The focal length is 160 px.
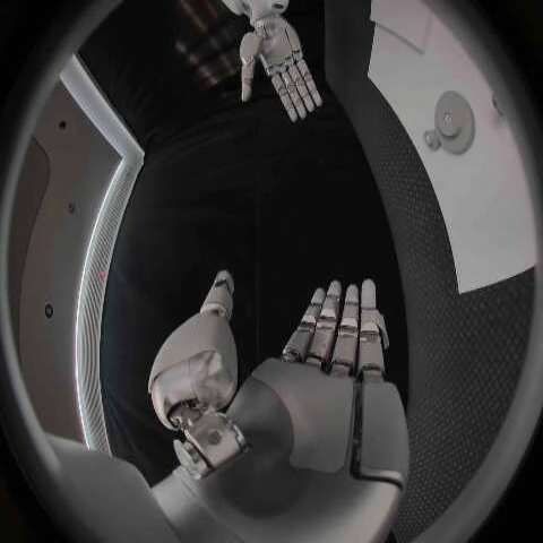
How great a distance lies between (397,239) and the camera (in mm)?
226

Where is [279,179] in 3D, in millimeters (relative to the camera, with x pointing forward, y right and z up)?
(670, 28, 349)

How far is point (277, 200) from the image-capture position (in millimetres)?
636

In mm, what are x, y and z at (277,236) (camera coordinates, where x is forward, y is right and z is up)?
(590, 14, 110)

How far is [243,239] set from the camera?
2.000 feet

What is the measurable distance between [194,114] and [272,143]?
2.945ft

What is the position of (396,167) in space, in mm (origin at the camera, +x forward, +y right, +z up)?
(194, 214, 146)

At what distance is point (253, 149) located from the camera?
0.750m

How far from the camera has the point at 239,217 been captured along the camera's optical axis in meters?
0.644

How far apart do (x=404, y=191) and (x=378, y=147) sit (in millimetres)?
105

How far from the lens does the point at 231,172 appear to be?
0.733 m

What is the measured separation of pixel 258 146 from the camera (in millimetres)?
752

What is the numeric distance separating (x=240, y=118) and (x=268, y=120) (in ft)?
0.729

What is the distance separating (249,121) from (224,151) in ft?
0.859

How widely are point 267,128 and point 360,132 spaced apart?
2.340 feet

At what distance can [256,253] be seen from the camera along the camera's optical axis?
0.586m

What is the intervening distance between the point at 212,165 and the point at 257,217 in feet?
1.481

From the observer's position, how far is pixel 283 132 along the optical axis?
76.0cm
